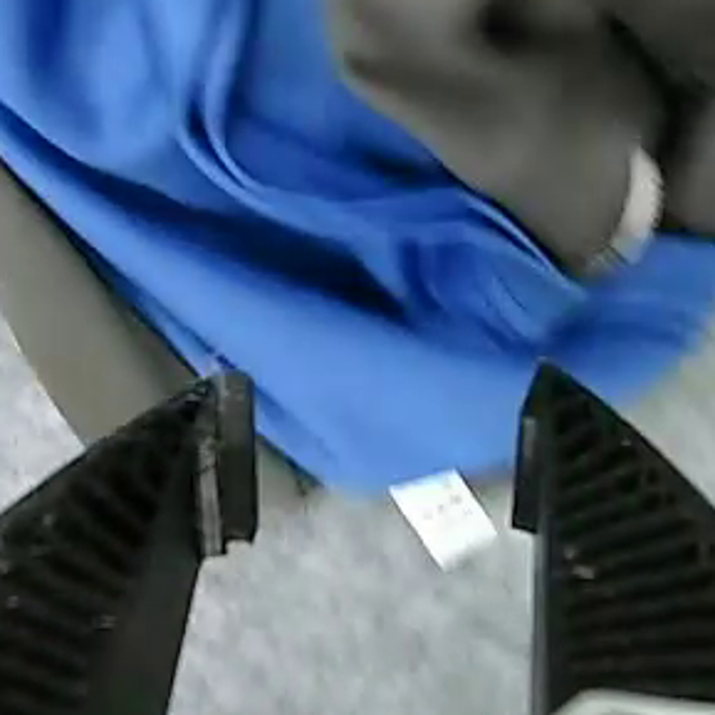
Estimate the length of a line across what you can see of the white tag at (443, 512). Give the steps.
Real size ≈ 1.4 cm
Endpoints: (416, 532), (471, 494)
Size in pixels = √((471 − 416)² + (532 − 494)²) = 67 px
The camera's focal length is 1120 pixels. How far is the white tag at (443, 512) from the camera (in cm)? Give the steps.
Distance from the camera = focal length × real size / size in pixels = 1120 × 1.4 / 67 = 23.4 cm
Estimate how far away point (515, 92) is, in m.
0.182
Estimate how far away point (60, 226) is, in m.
0.208
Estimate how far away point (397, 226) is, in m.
0.196
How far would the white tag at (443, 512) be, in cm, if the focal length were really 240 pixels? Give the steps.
Distance from the camera = focal length × real size / size in pixels = 240 × 1.4 / 67 = 5.0 cm
